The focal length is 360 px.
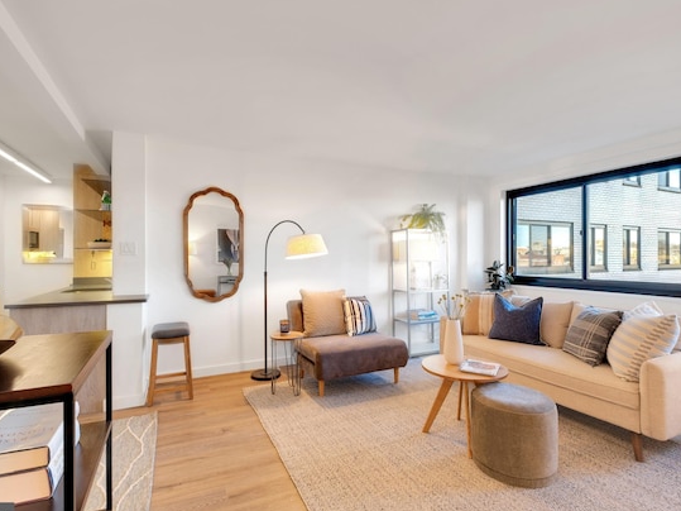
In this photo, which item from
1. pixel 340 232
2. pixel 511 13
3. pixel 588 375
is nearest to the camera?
pixel 511 13

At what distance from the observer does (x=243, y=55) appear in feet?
6.76

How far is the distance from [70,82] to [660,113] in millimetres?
4441

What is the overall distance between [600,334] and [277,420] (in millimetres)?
2516

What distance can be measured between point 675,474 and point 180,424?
10.4 ft

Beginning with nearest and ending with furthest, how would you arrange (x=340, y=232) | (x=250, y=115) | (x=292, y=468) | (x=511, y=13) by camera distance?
(x=511, y=13), (x=292, y=468), (x=250, y=115), (x=340, y=232)

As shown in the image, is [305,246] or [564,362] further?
[305,246]

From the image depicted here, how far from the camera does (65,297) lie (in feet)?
9.86

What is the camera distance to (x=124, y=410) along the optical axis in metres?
2.88

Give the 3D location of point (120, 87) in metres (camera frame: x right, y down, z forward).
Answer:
(-1.51, -1.14, 2.41)

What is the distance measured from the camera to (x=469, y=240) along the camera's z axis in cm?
508

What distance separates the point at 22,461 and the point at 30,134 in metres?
3.60

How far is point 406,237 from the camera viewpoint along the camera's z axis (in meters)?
4.44

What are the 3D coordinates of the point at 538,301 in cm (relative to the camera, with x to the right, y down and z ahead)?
(185, 44, 337)

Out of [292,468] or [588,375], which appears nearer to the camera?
[292,468]

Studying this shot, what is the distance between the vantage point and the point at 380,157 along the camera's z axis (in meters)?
4.14

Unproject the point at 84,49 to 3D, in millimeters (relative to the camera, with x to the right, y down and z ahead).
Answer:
(-1446, -1154, 1981)

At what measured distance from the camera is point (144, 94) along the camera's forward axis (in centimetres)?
251

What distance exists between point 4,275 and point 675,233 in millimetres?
8083

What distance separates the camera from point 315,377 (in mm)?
3120

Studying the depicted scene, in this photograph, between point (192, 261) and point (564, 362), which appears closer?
point (564, 362)

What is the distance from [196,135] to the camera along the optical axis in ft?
11.1

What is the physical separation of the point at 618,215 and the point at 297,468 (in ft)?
13.5
